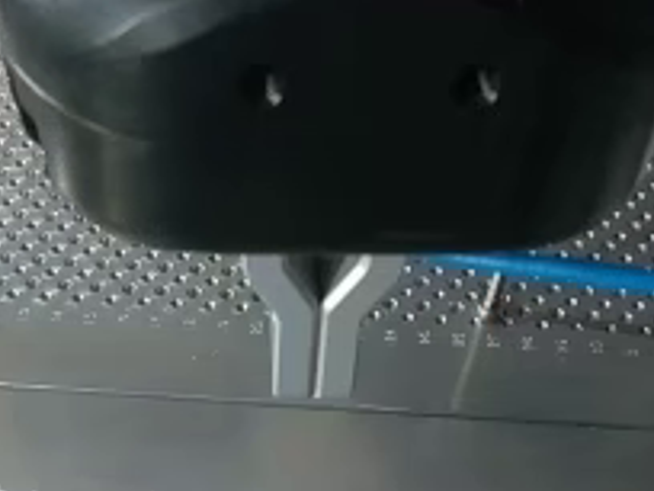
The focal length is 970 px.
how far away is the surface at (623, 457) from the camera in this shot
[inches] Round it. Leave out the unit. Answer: 21
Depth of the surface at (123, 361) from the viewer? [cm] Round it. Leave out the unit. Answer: 55
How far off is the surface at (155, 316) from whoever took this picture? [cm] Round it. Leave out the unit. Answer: 57
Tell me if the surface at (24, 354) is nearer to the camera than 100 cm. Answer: Yes
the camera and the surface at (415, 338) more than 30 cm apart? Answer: Yes
